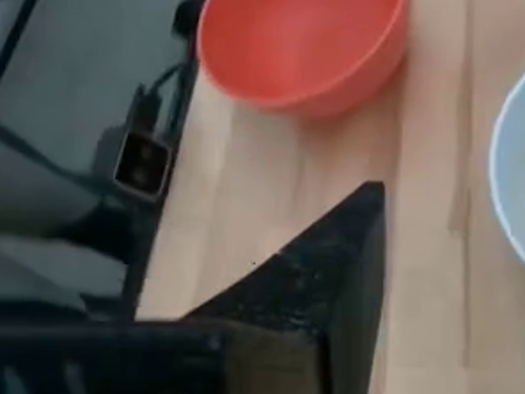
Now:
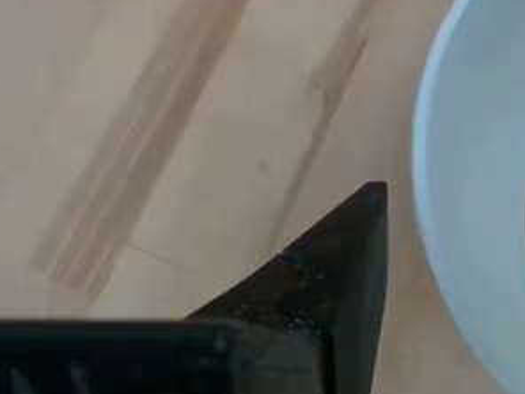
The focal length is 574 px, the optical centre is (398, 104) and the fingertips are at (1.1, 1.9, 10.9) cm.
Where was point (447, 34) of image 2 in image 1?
[495, 150]
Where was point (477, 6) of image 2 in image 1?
[510, 128]
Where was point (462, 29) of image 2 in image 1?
[504, 145]
